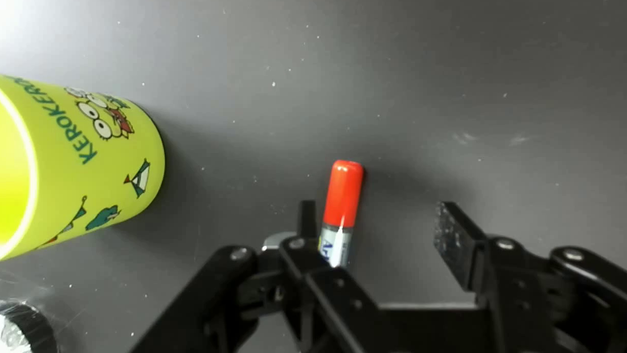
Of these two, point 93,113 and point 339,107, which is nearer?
point 93,113

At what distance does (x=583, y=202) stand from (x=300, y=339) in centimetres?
18.6

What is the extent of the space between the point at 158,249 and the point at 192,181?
53mm

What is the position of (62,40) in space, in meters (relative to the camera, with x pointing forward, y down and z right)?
(0.247, -0.090, -0.166)

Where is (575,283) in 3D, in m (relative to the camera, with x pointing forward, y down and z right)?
(0.112, 0.032, 0.078)

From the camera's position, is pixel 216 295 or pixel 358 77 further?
pixel 358 77

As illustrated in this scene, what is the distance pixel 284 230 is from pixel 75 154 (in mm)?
120

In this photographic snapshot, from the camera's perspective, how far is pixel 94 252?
259mm

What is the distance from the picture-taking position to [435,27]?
0.21m

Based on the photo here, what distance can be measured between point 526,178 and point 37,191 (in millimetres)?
240

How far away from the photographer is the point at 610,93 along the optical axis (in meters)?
0.20

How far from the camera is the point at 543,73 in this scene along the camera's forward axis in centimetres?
20.5

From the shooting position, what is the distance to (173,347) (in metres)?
0.08

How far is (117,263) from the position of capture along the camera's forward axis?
0.26m

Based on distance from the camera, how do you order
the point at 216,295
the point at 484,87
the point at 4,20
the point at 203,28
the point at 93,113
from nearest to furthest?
the point at 216,295 < the point at 93,113 < the point at 484,87 < the point at 203,28 < the point at 4,20

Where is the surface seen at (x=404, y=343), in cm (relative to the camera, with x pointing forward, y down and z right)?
(7.4, 3.3, 1.8)

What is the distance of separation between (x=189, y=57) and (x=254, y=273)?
16.9 centimetres

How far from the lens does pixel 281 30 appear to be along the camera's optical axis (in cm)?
22.5

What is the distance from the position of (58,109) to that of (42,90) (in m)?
0.01

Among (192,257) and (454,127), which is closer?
(454,127)

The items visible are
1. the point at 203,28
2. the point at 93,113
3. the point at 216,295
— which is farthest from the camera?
the point at 203,28

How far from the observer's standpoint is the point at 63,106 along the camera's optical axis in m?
0.17

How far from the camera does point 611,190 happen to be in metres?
0.21
